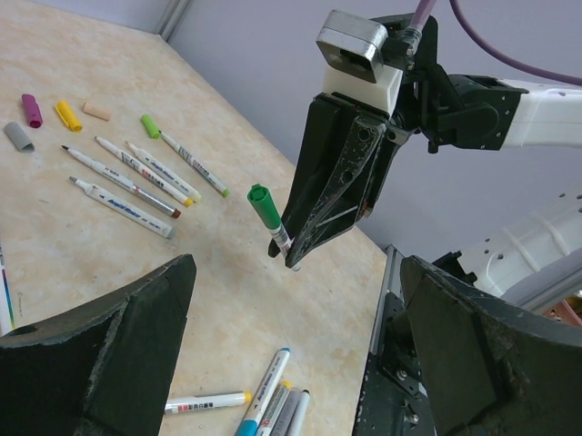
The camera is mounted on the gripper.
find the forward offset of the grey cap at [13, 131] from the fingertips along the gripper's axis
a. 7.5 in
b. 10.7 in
a
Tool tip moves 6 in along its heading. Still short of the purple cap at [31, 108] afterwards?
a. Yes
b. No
a
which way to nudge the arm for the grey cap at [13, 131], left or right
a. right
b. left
b
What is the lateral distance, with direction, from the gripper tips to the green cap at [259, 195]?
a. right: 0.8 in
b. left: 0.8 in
b
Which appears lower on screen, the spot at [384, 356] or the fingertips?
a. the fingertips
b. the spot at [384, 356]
b
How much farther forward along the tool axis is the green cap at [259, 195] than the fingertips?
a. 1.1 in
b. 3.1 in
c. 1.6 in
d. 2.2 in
d
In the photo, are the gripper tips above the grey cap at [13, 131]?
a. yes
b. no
b
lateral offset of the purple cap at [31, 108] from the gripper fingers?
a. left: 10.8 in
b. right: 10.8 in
a
